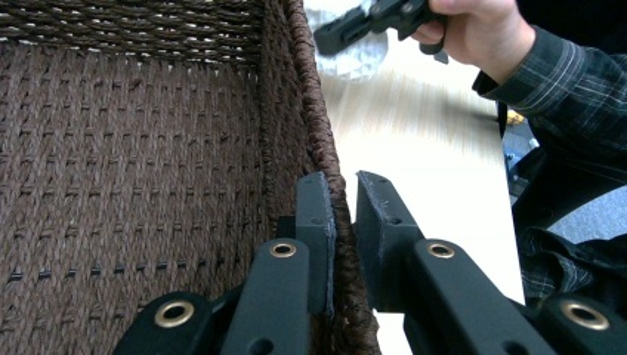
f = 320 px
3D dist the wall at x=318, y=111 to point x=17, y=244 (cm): 19.1
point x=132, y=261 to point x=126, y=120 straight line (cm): 10.7
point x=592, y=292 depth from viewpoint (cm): 32.5
